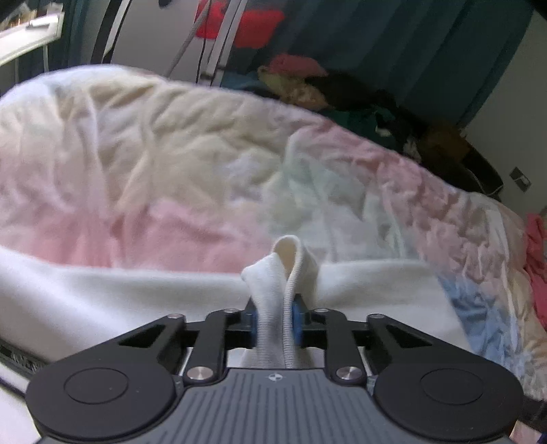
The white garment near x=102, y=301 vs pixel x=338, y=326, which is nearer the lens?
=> pixel x=338, y=326
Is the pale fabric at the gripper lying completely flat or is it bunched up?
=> The fabric is bunched up into a raised fold between the gripper's fingers.
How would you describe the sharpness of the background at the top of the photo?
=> Soft and slightly blurred.
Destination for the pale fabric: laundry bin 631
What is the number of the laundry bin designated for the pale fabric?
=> The designated laundry bin is number 631.
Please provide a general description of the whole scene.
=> A black two-fingered gripper at the bottom of the view is positioned at a pale, whitish piece of fabric, part of which is raised between its fingers. The fabric lies on a larger cloth with a soft, multicoloured pattern. Darker items, including something red, are visible in the background.
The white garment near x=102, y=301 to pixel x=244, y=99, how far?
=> 37.5 centimeters
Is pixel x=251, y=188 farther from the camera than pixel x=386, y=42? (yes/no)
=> no
